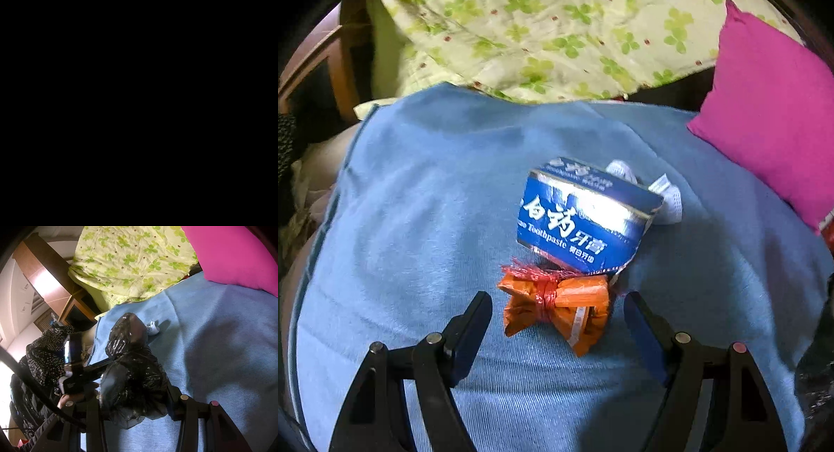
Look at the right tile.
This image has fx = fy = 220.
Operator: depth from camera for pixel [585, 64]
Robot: approx. 0.516 m
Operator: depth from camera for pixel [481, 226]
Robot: approx. 0.181 m
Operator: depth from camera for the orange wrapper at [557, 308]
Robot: approx. 0.110 m
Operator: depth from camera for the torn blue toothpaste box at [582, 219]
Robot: approx. 0.125 m
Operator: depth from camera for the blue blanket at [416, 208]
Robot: approx. 0.198 m
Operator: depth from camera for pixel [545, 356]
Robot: approx. 0.114 m
